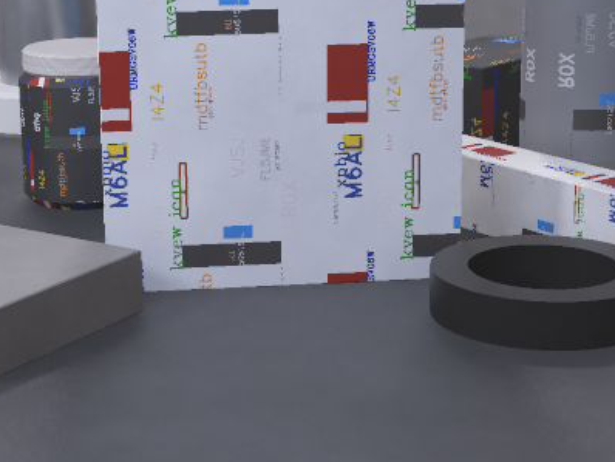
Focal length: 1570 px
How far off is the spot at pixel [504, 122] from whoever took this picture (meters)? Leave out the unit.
1.054
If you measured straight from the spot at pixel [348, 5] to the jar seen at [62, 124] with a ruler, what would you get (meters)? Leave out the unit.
0.246
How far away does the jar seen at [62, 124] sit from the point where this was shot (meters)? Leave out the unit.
0.969
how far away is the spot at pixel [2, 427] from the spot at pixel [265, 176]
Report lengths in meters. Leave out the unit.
0.224
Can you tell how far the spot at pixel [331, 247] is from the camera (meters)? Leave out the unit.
0.835
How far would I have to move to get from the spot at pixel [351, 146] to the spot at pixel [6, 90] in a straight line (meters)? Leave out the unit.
0.457
